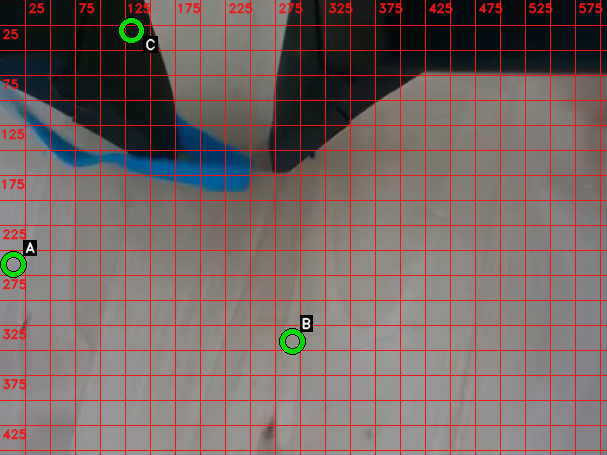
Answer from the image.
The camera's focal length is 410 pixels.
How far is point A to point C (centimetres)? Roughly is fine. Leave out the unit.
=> 6
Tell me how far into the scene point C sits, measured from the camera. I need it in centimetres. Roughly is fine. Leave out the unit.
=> 7
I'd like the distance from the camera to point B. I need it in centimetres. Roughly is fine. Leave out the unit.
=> 9
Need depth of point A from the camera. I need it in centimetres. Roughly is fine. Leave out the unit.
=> 9
